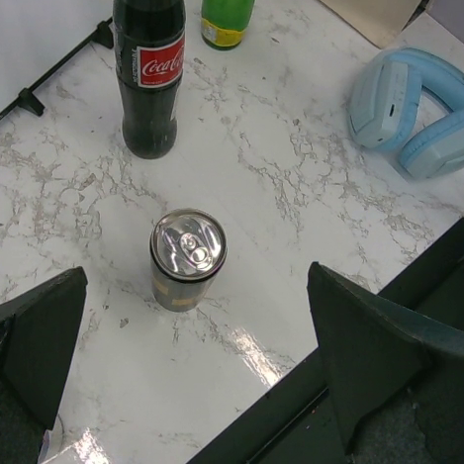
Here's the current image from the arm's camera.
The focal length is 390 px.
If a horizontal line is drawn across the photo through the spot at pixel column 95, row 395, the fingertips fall above it.
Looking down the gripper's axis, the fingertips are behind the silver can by 0.089 m.
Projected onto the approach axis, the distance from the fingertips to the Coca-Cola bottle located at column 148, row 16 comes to 0.236 m.
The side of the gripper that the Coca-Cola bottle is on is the left.
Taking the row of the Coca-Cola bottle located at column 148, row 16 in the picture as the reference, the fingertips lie below it.
